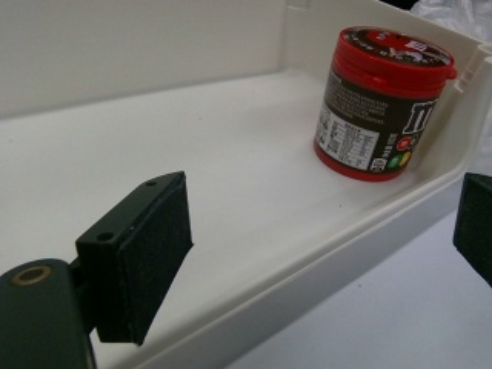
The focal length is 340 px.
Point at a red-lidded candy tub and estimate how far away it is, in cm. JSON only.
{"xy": [377, 108], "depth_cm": 17.7}
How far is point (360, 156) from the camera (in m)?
0.197
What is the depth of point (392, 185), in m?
0.208
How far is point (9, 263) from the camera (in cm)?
13.2
